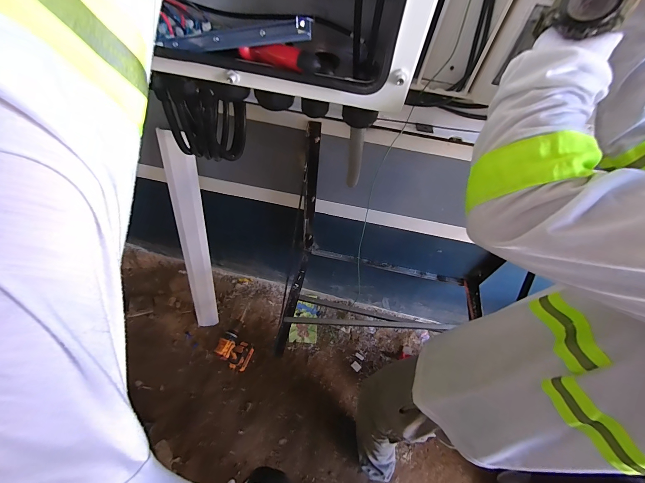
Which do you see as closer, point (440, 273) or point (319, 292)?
point (440, 273)

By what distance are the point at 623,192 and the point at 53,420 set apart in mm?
422

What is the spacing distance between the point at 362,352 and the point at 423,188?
0.939m

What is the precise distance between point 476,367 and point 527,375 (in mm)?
100

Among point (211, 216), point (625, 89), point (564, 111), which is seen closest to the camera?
point (564, 111)

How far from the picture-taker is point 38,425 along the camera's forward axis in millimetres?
128

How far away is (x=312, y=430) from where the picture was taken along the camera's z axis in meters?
1.228

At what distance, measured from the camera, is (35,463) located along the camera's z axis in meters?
0.123

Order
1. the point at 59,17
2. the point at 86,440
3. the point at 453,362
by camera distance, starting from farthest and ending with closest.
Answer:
the point at 453,362
the point at 86,440
the point at 59,17

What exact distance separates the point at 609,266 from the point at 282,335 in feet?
3.074

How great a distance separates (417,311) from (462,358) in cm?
99.4

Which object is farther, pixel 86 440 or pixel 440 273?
pixel 440 273

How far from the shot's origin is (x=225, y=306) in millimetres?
1491

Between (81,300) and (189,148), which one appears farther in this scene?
(189,148)

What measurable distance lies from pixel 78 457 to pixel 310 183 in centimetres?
85.8

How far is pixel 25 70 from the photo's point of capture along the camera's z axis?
0.112 meters

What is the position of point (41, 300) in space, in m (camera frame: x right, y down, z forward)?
(-0.123, 0.026, 0.122)

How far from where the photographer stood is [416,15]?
28.8 cm

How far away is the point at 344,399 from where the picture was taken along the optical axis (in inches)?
50.96

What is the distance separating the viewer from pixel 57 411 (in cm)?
13.5

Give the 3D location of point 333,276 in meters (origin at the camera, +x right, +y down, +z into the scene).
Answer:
(0.055, 0.185, 1.455)

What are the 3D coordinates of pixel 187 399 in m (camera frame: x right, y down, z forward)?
(-0.595, 0.701, 1.237)

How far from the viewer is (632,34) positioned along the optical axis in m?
0.371
